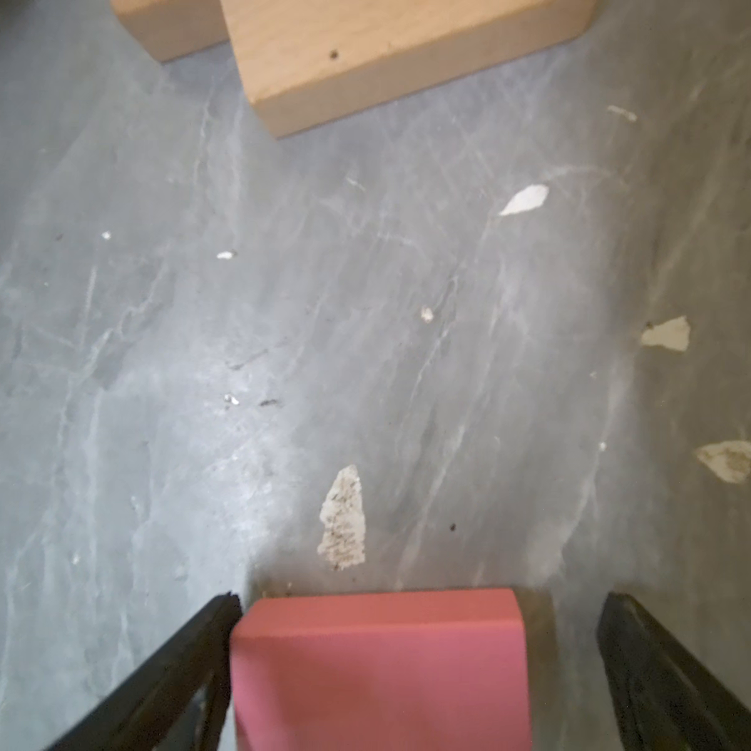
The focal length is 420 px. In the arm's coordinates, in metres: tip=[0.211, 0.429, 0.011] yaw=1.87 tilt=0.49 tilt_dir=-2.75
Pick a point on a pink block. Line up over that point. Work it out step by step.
Pink block: pixel (355, 671)
Going straight down, the gripper lands at: (414, 618)
Gap right in the image ≈ -0.010 m
Gap up in the image ≈ -0.003 m
Image right, in the arm's axes = (cos(yaw), sin(yaw)) = (cos(1.87), sin(1.87)) = (-0.295, 0.956)
Image up, in the arm's axes = (-sin(yaw), cos(yaw)) = (-0.956, -0.295)
Move = gap right · image right + gap up · image up = -0.010 · (-0.295, 0.956) + (-0.003) · (-0.956, -0.295) = (0.006, -0.009) m
Target = tip + move = (0.211, 0.429) + (0.006, -0.009) = (0.217, 0.420) m
Length of the move = √(0.006² + (-0.009)²) = 0.011 m
Lined up before the move (within 0.02 m)? 0.011 < 0.02, so yes
